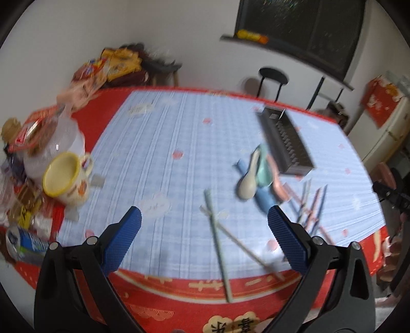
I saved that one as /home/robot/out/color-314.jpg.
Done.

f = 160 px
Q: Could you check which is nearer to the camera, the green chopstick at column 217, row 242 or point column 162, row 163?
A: the green chopstick at column 217, row 242
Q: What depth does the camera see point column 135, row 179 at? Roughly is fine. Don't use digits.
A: thirty-two centimetres
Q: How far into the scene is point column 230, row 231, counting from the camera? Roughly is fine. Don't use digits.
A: twenty-eight centimetres
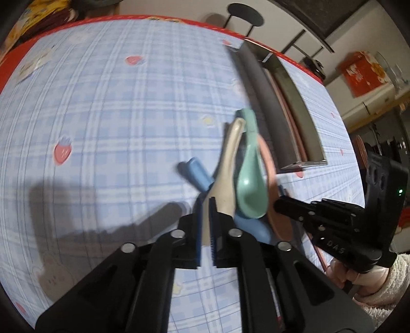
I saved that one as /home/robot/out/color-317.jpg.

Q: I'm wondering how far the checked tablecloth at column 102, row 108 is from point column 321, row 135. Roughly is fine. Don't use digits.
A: forty-four centimetres
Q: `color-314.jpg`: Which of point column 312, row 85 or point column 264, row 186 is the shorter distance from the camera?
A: point column 264, row 186
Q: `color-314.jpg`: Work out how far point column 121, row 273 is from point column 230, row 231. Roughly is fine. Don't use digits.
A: twenty-two centimetres
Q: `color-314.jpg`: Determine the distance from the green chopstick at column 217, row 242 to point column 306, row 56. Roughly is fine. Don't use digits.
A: one hundred seventy-four centimetres
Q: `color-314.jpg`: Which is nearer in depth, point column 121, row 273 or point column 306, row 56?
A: point column 121, row 273
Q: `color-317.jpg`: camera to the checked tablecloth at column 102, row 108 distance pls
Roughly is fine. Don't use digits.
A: fourteen centimetres
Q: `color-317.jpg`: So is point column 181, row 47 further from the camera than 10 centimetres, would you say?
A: yes
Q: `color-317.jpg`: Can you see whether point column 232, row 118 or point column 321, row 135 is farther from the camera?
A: point column 321, row 135
